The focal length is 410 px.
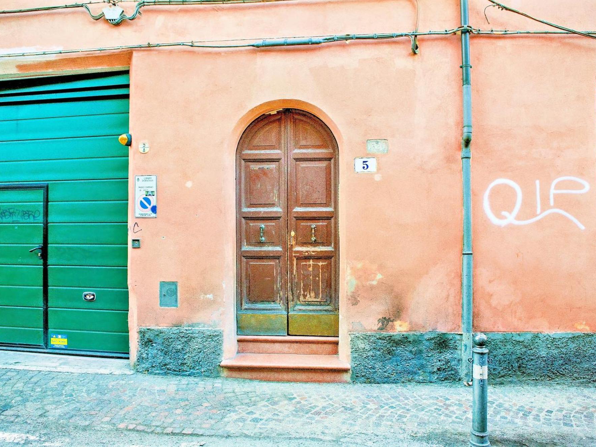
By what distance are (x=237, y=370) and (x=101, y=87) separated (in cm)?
382

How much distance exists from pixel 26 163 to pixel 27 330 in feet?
7.16

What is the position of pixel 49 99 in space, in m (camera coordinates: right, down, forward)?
(-3.21, -1.60, 5.25)

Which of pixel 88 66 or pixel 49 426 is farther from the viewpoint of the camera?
pixel 88 66

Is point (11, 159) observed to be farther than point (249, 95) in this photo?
Yes

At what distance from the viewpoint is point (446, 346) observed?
4370 mm

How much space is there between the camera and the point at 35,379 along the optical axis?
4439 millimetres

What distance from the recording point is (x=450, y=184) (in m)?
4.42

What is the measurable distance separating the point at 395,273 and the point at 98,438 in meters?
3.16

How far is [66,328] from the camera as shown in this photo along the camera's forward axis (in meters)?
5.20

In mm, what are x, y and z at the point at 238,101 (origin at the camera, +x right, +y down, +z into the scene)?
(-664, -1372, 4572)

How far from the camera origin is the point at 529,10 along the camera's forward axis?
175 inches

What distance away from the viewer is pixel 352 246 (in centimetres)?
447

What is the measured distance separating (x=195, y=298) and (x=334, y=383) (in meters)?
1.79

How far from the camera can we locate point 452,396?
13.3 feet

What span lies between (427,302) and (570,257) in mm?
1620

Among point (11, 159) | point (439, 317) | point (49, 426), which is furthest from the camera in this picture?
point (11, 159)

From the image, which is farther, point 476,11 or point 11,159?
point 11,159

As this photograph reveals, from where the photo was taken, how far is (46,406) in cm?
384

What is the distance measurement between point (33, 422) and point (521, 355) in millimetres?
4782

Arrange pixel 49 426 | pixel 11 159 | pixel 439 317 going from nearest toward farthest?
pixel 49 426
pixel 439 317
pixel 11 159

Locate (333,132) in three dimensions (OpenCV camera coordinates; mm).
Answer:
(408, -1036, 4639)

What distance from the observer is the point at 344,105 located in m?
4.50
